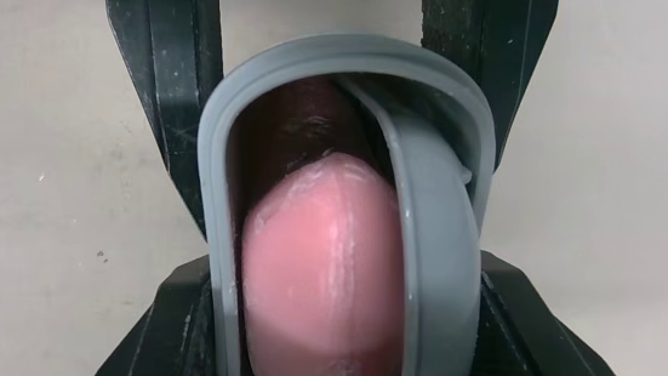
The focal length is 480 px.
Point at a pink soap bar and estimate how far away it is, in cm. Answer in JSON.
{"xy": [320, 245], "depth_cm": 5.9}
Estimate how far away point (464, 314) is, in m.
0.063
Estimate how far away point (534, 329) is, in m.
0.064
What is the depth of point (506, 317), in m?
0.066
